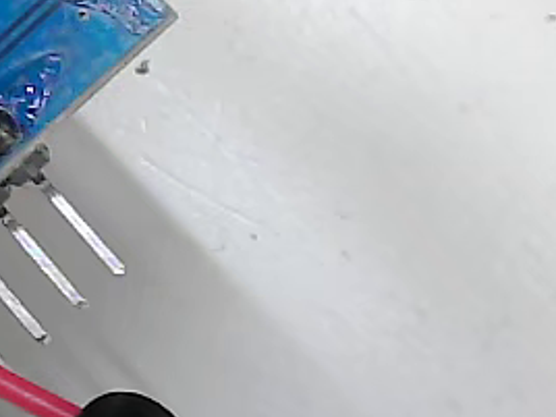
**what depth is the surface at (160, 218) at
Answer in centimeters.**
Approx. 20.8 cm

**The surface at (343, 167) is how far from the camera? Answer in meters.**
Approx. 0.209 m

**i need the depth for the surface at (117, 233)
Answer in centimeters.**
Approx. 20.8 cm

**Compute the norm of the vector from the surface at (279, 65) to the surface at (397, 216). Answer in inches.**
Approx. 1.1 in

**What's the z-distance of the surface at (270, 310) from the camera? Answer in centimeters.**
Approx. 20.5 cm

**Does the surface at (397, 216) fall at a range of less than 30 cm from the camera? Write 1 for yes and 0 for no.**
1

